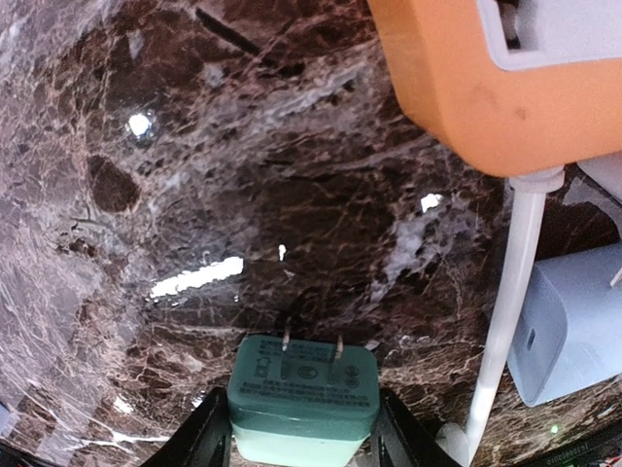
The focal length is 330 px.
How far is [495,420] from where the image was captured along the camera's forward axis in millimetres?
121

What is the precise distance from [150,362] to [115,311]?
2.7cm

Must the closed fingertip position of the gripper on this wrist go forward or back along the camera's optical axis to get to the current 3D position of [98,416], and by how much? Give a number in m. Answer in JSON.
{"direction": "forward", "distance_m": 0.060}

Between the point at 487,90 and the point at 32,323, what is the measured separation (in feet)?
0.58

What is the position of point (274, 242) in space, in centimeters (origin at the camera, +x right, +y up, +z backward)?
(-0.7, -0.2, -8.2)

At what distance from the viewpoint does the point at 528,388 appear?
0.242 ft

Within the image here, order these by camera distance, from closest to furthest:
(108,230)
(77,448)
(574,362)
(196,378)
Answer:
(574,362)
(108,230)
(196,378)
(77,448)

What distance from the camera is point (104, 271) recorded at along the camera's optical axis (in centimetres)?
9.2

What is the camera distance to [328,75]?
61 millimetres

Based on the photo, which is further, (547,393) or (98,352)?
(98,352)

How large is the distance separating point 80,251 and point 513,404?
180 mm

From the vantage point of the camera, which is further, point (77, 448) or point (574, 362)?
point (77, 448)

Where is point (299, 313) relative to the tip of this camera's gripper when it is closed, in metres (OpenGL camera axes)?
(-0.001, 0.029, 0.001)

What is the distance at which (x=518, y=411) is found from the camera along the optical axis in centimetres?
11.7

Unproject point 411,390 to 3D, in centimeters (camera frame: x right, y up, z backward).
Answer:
(4.0, -5.7, -10.9)

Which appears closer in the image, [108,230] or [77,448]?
[108,230]

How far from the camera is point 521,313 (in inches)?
3.11

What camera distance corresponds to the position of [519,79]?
0.103 ft

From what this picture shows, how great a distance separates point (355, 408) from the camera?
0.08m

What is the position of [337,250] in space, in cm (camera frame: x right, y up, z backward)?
(0.9, -0.4, -8.1)

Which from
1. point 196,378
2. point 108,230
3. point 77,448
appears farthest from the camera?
point 77,448

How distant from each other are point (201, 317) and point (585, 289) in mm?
106

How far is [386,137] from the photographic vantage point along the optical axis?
67mm

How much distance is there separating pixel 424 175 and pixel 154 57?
6.5 cm

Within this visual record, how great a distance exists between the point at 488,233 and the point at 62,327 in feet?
0.52

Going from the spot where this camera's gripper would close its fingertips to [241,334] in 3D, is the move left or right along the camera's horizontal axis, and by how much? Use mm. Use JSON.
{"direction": "left", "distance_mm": 19}

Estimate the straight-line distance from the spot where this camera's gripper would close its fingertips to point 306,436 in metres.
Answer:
0.01
